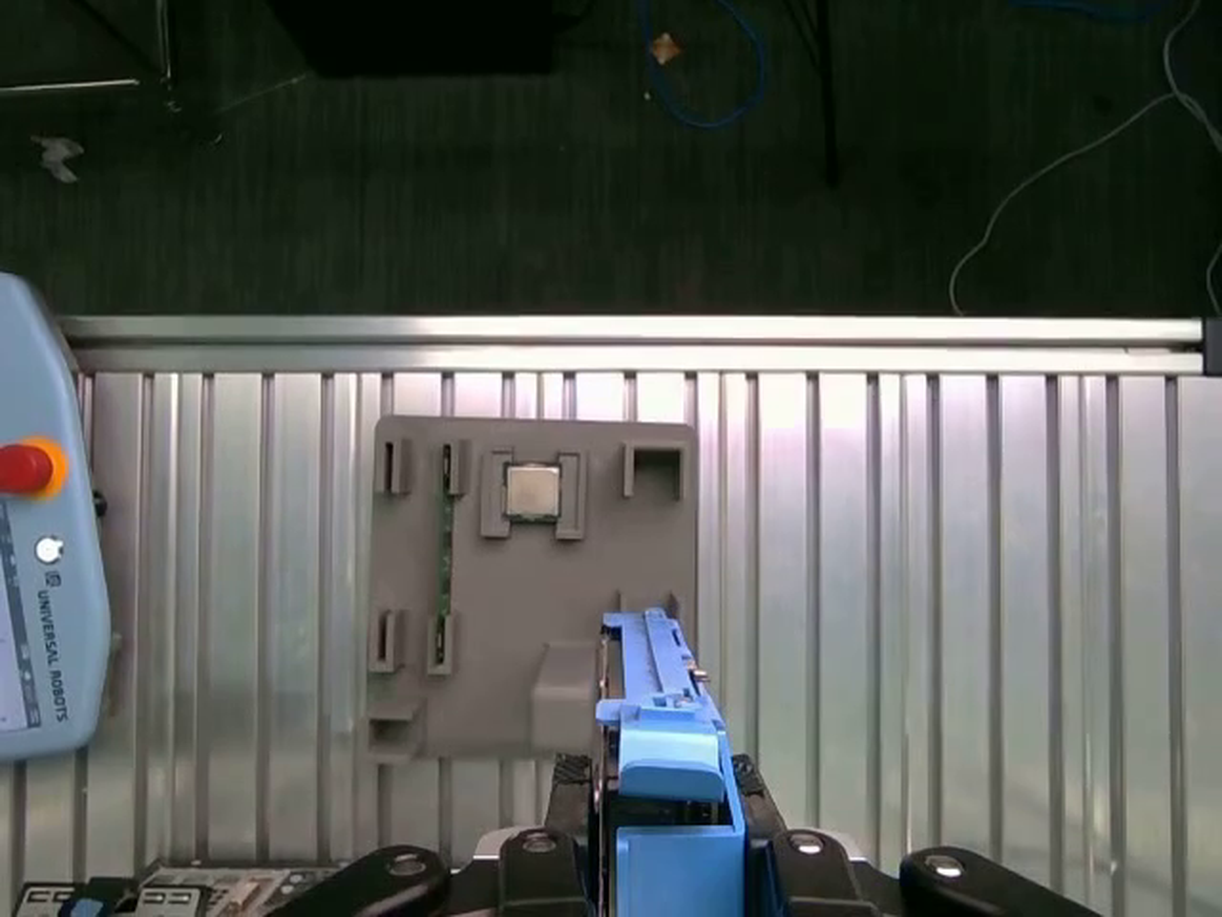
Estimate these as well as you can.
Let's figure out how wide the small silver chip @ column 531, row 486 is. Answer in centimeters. 3.4 cm
